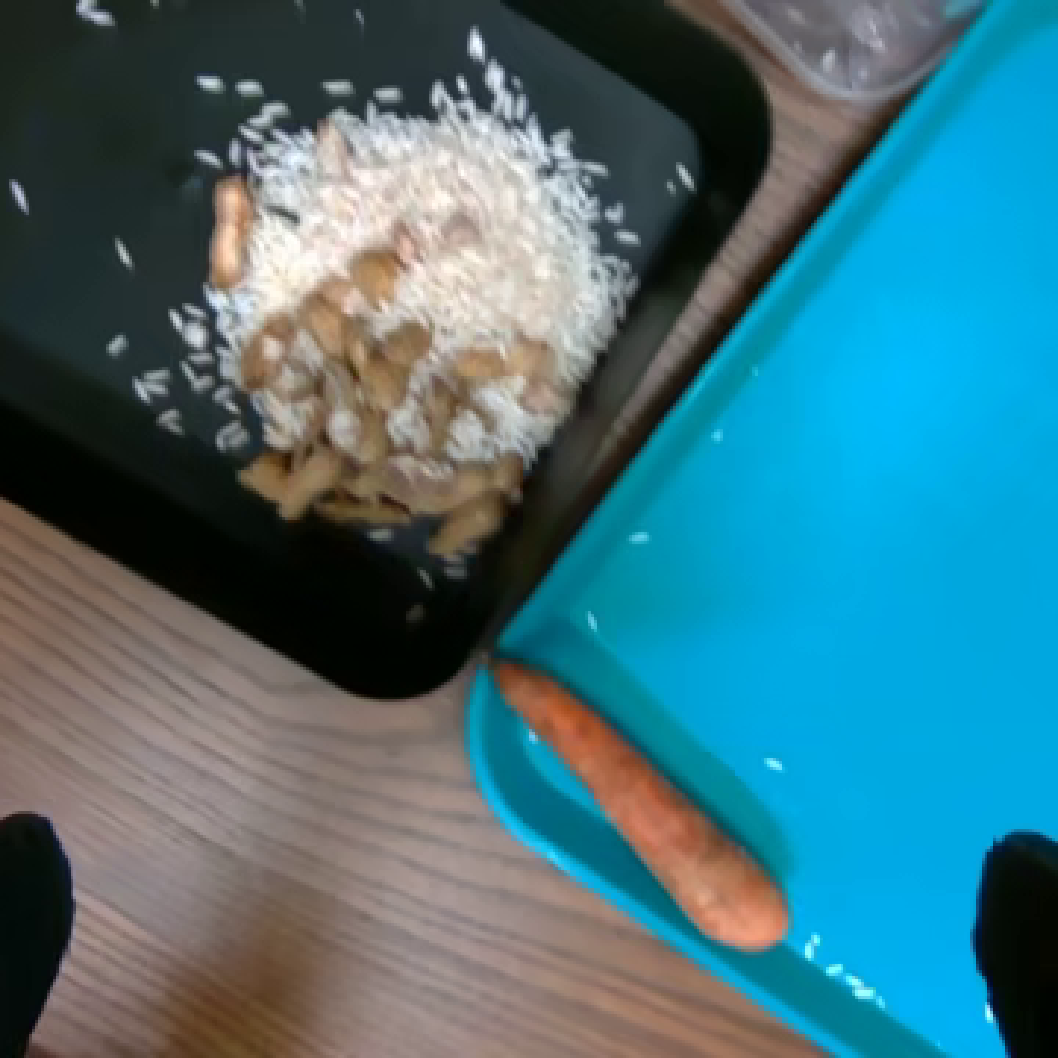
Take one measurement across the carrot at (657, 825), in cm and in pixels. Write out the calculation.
Physical size ~ 12.0 cm
Edge pixels: (496, 664), (775, 942)
Size in pixels = sqrt((775 - 496)**2 + (942 - 664)**2) = 394 px
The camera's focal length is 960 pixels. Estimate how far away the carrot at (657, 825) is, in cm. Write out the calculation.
Distance from the camera = focal length * physical size / size in pixels = 960 * 12.0 / 394 = 29.2 cm
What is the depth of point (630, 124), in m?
0.259
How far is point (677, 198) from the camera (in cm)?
26.3
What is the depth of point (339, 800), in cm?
30.7
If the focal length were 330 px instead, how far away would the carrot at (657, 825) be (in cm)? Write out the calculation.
Distance from the camera = focal length * physical size / size in pixels = 330 * 12.0 / 394 = 10.1 cm
